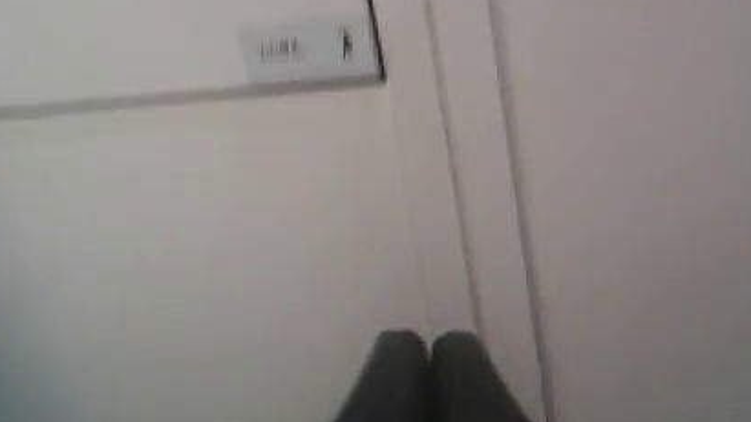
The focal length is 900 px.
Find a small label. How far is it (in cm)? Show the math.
Location: (311, 52)
Endpoints: (243, 57), (374, 47)
Size in pixels = sqrt((374 - 243)^2 + (57 - 47)^2) = 131 px
Actual size ≈ 12.9 cm
Depth = focal length * actual size / size in pixels = 900 * 12.9 / 131 = 88.6 cm
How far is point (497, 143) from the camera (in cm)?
84.7
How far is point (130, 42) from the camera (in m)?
0.879
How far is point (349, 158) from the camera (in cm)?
88.7
